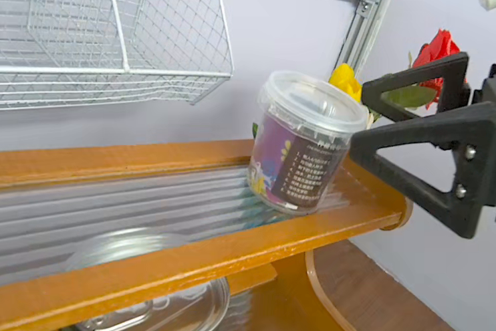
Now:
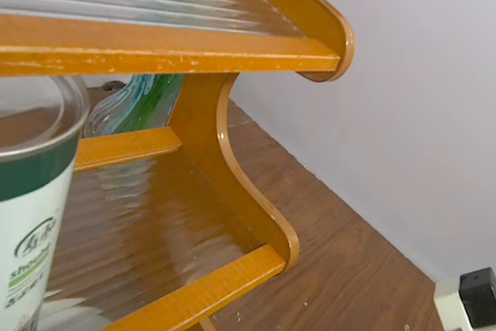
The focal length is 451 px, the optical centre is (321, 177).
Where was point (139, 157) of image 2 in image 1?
[244, 290]
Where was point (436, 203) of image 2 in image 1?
out of view
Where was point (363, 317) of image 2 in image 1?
out of view
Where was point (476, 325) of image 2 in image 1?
moved
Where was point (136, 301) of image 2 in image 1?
out of view
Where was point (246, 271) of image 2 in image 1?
out of view
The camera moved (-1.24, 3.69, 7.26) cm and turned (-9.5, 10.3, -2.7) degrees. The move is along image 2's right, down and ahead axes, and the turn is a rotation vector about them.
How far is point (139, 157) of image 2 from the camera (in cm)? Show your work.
In image 1: (244, 290)
Lens distortion: small, but non-square pixels can throw off triangulation
Estimated depth ≈ 32.8 cm
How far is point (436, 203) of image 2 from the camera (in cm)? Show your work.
In image 1: out of view, so can't triangulate
Estimated depth ≈ 72.6 cm
